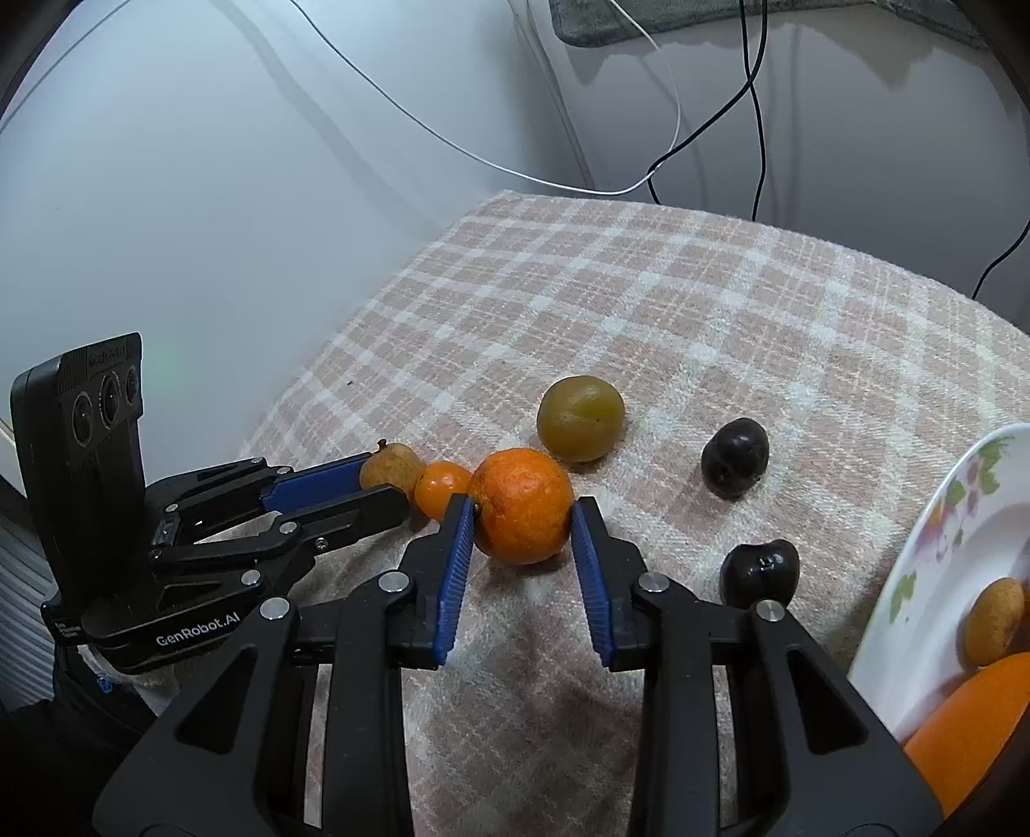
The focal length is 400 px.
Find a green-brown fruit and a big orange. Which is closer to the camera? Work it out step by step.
Green-brown fruit: pixel (580, 414), depth ≈ 13.9 cm
Big orange: pixel (523, 495), depth ≈ 11.5 cm
Compare the depths: 11.5 < 13.9
Closer: big orange
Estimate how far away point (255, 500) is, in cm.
15.1
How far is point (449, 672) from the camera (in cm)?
11.8
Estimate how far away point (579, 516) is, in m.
0.109
